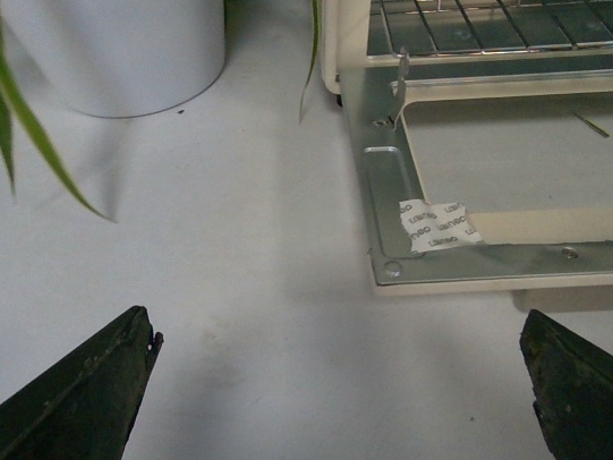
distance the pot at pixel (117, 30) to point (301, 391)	23.6 cm
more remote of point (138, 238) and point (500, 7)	Point (500, 7)
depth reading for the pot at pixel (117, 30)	27.2 cm
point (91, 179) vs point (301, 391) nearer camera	Point (301, 391)
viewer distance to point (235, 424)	18.4 cm
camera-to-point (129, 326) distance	8.7 cm
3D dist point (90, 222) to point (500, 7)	29.4 cm
